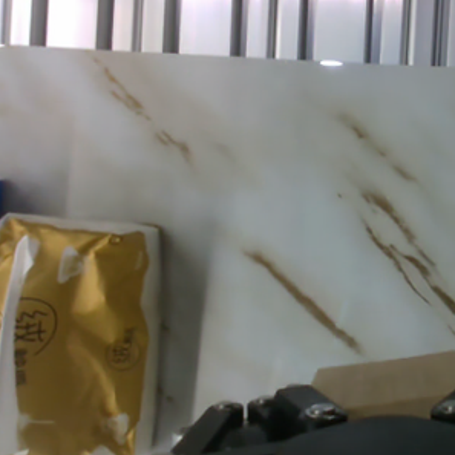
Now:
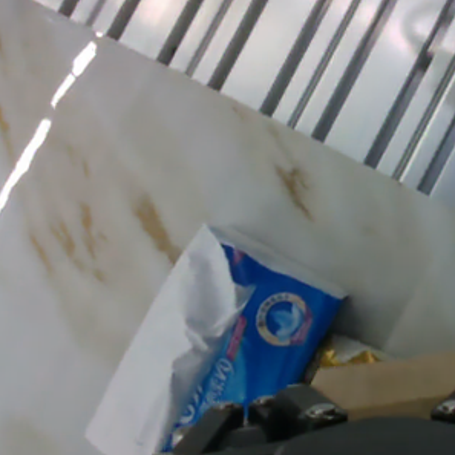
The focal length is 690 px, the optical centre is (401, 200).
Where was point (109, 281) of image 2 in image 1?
out of view
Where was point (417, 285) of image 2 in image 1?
[71, 140]
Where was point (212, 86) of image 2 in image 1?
out of view
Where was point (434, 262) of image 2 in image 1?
[78, 110]
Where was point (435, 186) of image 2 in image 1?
[48, 33]
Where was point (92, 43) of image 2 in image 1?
out of view
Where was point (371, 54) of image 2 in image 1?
out of view
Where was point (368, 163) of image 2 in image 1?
out of view
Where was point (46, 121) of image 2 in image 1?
out of view
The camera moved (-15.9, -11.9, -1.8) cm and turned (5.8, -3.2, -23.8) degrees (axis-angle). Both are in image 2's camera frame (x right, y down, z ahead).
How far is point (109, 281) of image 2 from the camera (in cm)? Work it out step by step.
Match in image 1: out of view, so can't triangulate
Estimated depth: about 45.3 cm
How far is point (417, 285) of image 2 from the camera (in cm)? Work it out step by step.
Match in image 1: (71, 140)
Lens distortion: small
Corrected for the turn = (71, 140) rotated by (-5.8, 3.2, 23.8) degrees = (156, 93)
Disparity in x = 156 - 417 = -261 px
Pixels from centre = 156 - 401 = -245 px
Depth = (focal length * move right - pixels from centre * move ahead) / disparity = (690 * (-15.9) - (-245) * (-1.8)) / (-261) = (-10971 - 441) / (-261) = -11412 / (-261) = 43.7 cm
